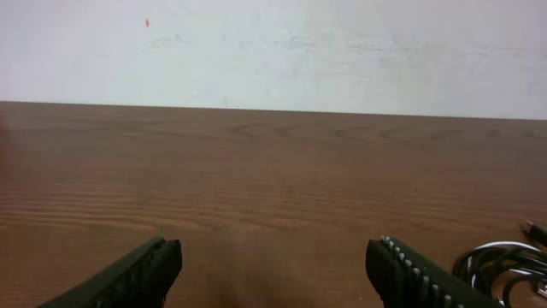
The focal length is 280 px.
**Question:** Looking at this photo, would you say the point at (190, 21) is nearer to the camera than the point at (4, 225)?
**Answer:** no

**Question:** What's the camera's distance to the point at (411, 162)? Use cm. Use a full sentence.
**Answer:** The point at (411, 162) is at a depth of 47.0 cm.

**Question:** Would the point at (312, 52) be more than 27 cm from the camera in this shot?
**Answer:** yes

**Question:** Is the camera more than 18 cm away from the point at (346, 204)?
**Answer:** yes

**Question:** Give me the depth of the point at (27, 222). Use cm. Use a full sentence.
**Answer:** From where the picture was taken, the point at (27, 222) is about 31.2 cm away.

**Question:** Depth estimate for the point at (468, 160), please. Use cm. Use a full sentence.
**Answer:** Looking through the camera, the point at (468, 160) is about 48.6 cm away.

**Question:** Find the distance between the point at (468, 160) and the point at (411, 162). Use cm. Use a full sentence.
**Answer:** Measured in 3D, the distance from the point at (468, 160) to the point at (411, 162) is 11.2 cm.

